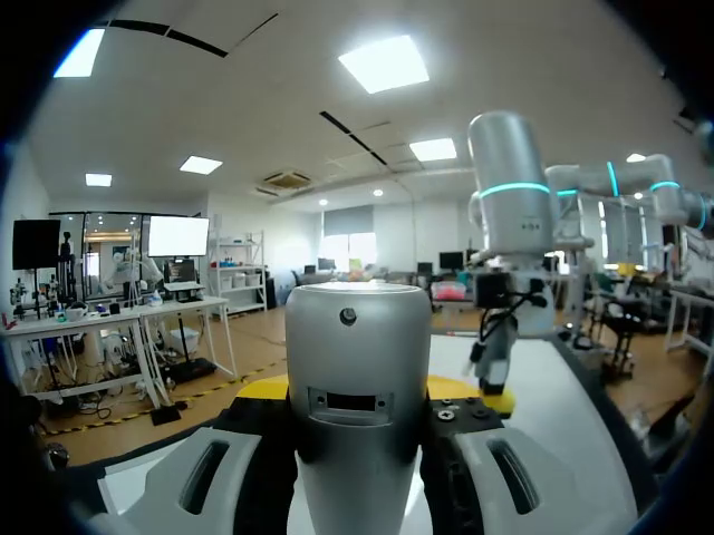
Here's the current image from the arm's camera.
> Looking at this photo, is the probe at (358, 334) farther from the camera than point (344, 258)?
No
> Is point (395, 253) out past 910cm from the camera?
No
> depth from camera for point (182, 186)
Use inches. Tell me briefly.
The z-distance from the camera to point (182, 186) is 132.1in.
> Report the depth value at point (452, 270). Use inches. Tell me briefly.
Seen from the camera, point (452, 270) lies at a depth of 189.5in.
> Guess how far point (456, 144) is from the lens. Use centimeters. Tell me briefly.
The distance between the lens and point (456, 144) is 275.2cm.
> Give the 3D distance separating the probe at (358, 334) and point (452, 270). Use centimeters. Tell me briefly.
The probe at (358, 334) and point (452, 270) sit about 512.3cm from each other.
